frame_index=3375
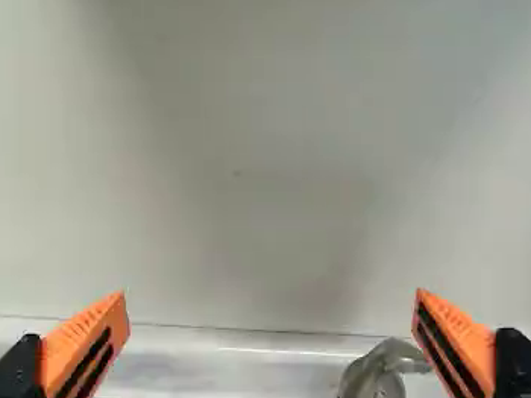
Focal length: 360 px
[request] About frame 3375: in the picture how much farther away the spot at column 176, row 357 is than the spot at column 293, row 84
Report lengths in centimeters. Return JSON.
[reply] {"result_cm": 15.7}
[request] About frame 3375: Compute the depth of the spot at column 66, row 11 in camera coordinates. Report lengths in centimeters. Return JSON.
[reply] {"result_cm": 22.5}
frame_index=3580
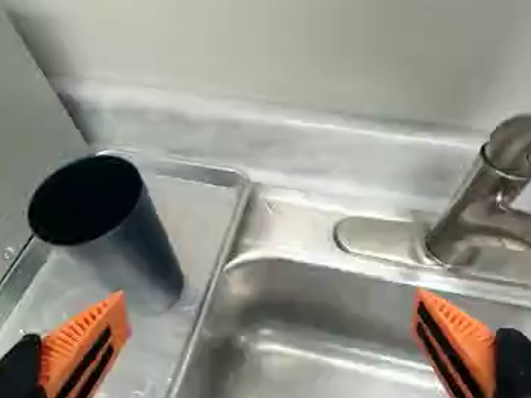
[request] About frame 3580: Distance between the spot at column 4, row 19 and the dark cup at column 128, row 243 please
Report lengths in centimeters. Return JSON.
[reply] {"result_cm": 26.6}
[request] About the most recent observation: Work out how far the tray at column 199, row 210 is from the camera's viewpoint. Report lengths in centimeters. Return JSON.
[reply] {"result_cm": 47.3}
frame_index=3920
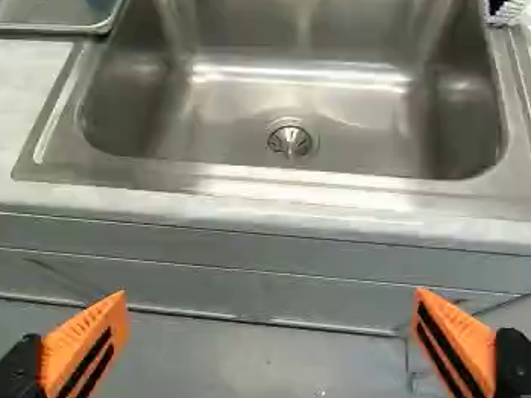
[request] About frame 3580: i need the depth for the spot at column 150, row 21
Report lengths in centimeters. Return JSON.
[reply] {"result_cm": 40.8}
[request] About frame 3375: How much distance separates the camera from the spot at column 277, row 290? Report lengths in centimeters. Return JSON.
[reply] {"result_cm": 35.8}
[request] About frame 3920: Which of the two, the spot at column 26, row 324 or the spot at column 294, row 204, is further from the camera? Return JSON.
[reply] {"result": "spot at column 26, row 324"}
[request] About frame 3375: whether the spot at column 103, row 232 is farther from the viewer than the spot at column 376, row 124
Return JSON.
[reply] {"result": true}
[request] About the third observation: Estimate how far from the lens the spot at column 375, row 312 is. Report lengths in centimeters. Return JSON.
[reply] {"result_cm": 77.2}
